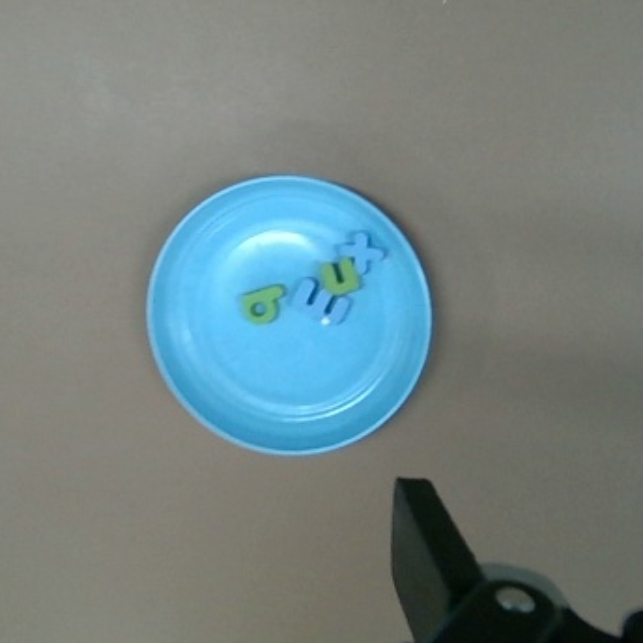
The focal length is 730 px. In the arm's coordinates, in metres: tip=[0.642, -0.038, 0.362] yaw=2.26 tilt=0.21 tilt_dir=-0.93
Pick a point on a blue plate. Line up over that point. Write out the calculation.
Blue plate: pixel (286, 292)
Where the gripper would land: (314, 292)
Error right in the image: about -0.020 m
Error up in the image: about -0.001 m
Image right, in the arm's axes = (cos(yaw), sin(yaw)) = (cos(2.26), sin(2.26)) = (-0.636, 0.772)
Image up, in the arm's axes = (-sin(yaw), cos(yaw)) = (-0.772, -0.636)
Move = error right * image right + error up * image up = -0.020 * (-0.636, 0.772) + (-0.001) * (-0.772, -0.636) = (0.013, -0.015) m
New position = tip + move = (0.642, -0.038) + (0.013, -0.015) = (0.655, -0.053) m
Distance to move = sqrt(0.013^2 + (-0.015)^2) = 0.01985 m
Already lined up (within 0.02 m)? 0.01985 < 0.02, so yes
